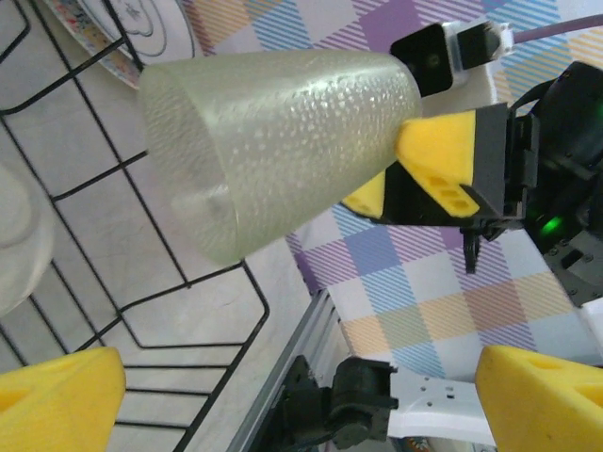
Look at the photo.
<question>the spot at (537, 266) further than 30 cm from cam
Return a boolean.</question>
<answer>true</answer>
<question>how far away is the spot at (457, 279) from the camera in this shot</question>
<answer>68.8 cm</answer>
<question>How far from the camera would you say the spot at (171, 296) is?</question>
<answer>38.4 cm</answer>
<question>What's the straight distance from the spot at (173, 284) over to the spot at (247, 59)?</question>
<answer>31.1 cm</answer>
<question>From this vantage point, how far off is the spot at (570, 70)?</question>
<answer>24.0 cm</answer>
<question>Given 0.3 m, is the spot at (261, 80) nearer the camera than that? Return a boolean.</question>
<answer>true</answer>
